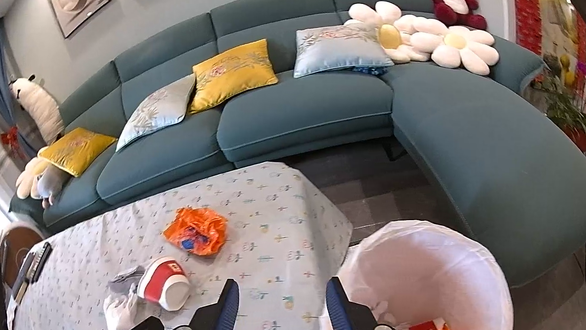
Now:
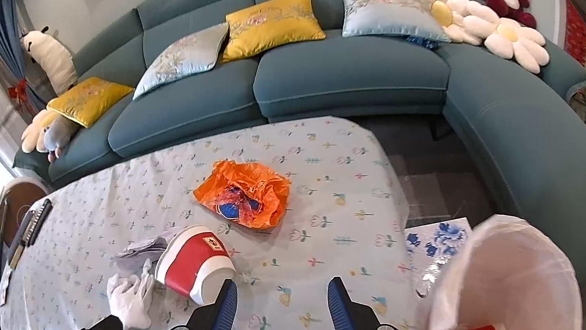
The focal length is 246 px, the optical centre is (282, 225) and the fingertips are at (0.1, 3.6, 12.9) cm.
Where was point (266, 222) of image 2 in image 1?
[209, 250]
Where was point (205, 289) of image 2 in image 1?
[168, 297]
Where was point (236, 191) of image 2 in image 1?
[193, 230]
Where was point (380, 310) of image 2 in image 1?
[288, 306]
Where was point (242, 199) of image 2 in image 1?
[196, 236]
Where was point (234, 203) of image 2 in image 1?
[191, 239]
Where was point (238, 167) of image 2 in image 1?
[194, 212]
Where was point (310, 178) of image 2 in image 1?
[245, 214]
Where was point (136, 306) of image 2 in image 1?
[124, 316]
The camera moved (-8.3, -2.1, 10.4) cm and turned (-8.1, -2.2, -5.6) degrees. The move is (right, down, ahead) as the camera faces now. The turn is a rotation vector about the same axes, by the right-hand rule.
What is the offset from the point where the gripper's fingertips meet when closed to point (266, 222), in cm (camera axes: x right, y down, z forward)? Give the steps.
Match in image 1: (209, 250)
Lens distortion: too large to triangulate
Estimated depth ~ 27.8 cm
Right of the camera = (x - centre x) * depth / focal length = (266 - 282) * 27.8 / 246 = -1.8 cm
Down from the camera = (y - centre y) * depth / focal length = (222 - 225) * 27.8 / 246 = -0.3 cm
From the fingertips = (right, down, depth) - fingertips = (-1.8, -0.3, 27.8) - (0.1, 3.6, 12.9) = (-1.9, -3.9, 14.9) cm
Is that point where the fingertips would close? no
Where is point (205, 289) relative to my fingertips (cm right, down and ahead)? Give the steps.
Match in image 1: (168, 297)
Lens distortion: too large to triangulate
Estimated depth ~ 22.8 cm
Right of the camera ~ -7.6 cm
Down from the camera ~ 6.3 cm
From the fingertips = (right, down, depth) - fingertips = (-7.6, 6.3, 22.8) - (0.1, 3.6, 12.9) = (-7.7, 2.7, 9.9) cm
Is that point where the fingertips would close? no
